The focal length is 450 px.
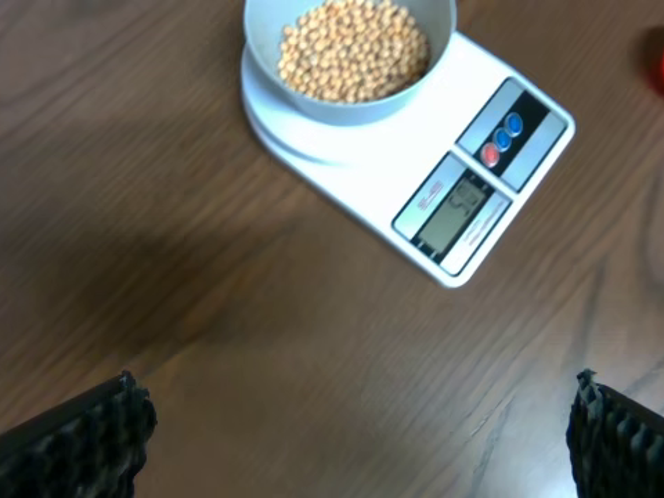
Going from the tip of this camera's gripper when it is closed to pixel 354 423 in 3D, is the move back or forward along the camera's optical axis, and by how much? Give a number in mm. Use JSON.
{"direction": "forward", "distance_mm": 186}

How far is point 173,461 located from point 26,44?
0.331 m

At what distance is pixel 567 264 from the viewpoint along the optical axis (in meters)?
0.297

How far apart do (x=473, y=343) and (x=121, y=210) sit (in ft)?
0.849

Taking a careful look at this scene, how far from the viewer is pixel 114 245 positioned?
0.319 meters

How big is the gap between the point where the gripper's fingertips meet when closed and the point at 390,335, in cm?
20.2

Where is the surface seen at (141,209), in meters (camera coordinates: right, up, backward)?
(-0.133, 0.028, -0.325)

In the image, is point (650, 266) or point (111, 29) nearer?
point (650, 266)

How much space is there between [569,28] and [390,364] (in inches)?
11.65

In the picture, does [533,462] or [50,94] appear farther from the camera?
[50,94]

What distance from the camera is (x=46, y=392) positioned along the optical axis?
29.8 cm

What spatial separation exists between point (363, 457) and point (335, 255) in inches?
5.11

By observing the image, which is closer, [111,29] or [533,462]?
[533,462]

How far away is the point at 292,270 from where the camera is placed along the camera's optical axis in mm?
308

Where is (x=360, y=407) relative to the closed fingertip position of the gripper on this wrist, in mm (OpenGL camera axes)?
(12, -66, -189)

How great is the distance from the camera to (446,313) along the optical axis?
0.294 meters

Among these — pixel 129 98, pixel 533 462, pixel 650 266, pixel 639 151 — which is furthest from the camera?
pixel 129 98

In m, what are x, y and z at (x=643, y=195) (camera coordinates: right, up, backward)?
(0.224, 0.038, -0.306)

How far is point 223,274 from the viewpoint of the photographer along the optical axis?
1.016 ft

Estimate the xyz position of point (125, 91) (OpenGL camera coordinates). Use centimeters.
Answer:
(-15.5, 11.8, -34.8)

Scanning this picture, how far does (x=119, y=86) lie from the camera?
0.349 meters

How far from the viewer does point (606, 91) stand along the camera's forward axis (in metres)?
0.326

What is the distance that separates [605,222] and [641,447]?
0.901 feet

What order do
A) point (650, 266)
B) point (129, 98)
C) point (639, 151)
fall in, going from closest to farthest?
point (650, 266)
point (639, 151)
point (129, 98)

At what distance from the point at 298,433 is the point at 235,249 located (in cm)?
12.7

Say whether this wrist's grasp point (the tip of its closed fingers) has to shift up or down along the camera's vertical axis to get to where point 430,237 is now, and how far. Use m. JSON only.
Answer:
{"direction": "up", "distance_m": 0.041}

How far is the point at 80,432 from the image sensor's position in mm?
79
